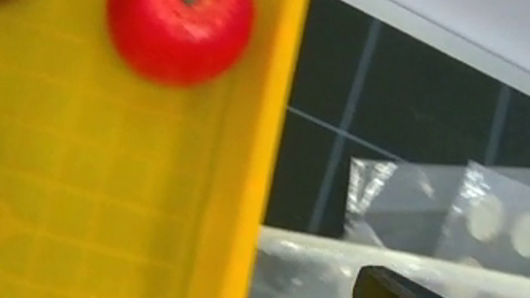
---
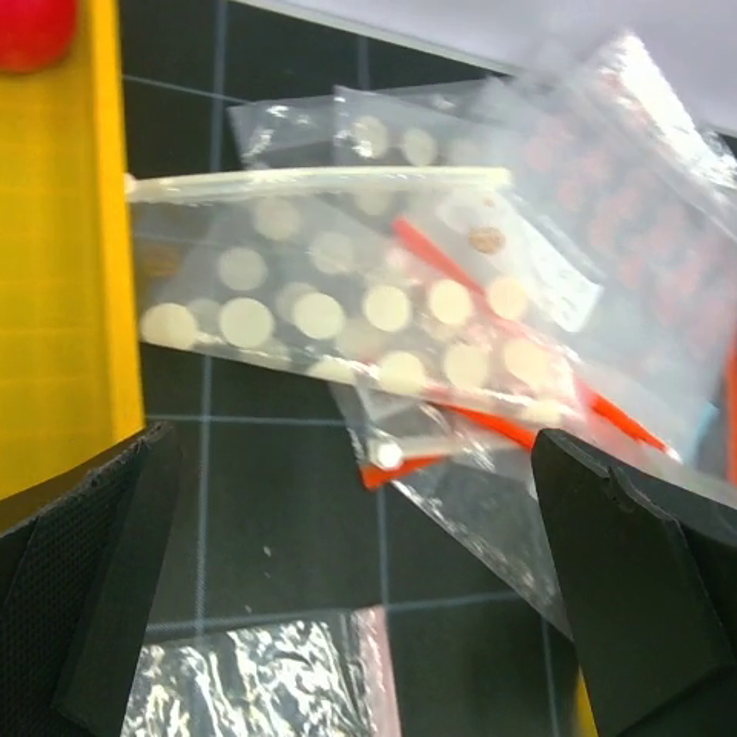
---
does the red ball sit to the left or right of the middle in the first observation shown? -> left
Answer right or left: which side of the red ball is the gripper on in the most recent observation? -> right
